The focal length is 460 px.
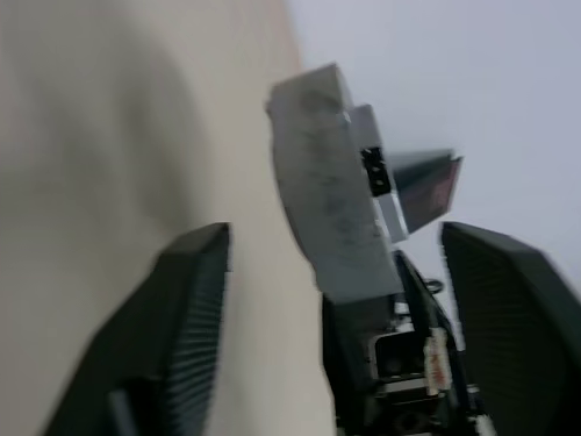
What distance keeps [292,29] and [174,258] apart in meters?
0.600

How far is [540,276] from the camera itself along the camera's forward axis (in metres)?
0.071

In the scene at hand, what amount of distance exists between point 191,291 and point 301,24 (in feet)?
1.924

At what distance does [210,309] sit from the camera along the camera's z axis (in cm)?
8.2

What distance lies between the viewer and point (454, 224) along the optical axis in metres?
0.098

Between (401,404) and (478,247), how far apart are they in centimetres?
10.4

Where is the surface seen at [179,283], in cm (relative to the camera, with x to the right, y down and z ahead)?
(-1.8, 1.0, 7.4)

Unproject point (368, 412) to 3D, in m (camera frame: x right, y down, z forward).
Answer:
(0.029, 0.072, 0.172)

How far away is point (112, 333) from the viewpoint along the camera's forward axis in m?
0.067

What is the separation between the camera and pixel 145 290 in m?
0.073

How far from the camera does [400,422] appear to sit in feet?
0.553

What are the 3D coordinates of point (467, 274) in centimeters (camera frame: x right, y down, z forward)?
(3.5, 1.1, 9.1)

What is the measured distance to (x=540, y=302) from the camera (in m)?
0.067

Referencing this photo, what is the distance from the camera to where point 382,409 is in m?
0.170

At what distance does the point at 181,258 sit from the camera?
79 mm
